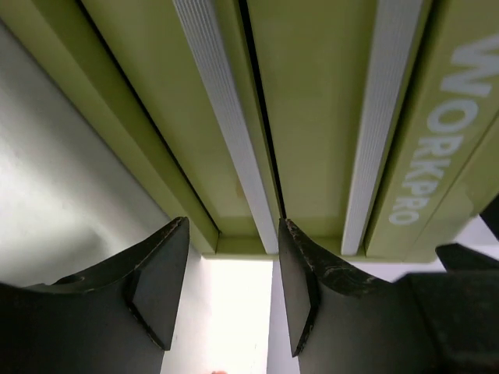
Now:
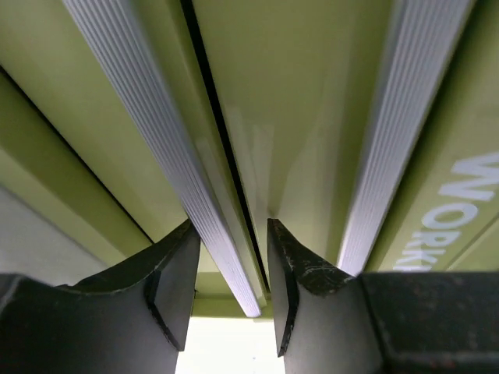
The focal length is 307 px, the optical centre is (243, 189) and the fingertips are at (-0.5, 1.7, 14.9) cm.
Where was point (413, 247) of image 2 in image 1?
[420, 157]
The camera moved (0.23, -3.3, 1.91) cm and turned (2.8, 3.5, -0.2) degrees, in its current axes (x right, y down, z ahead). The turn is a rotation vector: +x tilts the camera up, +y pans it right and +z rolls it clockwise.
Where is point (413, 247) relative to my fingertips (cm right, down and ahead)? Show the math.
In image 1: (420, 157)
Lens distortion: small
Corrected for the turn = (420, 157) rotated by (-2.8, -3.5, 0.2) degrees = (395, 173)
Disparity in y = 173 − 247 = -74 px
Pixels from centre = 173 − 189 = -16 px
Depth = (focal length × move down − pixels from centre × move ahead) / disparity = (307 × (-3.3) − (-16) × 1.91) / (-74) = (-1013.1 − (-30.56)) / (-74) = -982.54 / (-74) = 13.3 cm
Right of the camera = (x − centre x) × depth / focal length = (413 − 243) × 13.3 / 307 = 7.4 cm
Down from the camera = (y − centre y) × depth / focal length = (247 − 189) × 13.3 / 307 = 2.5 cm
From the fingertips = (right, down, depth) − fingertips = (7.4, 2.5, 13.3) − (-0.5, 1.7, 14.9) = (7.9, 0.8, -1.6) cm
Between the fingers? no
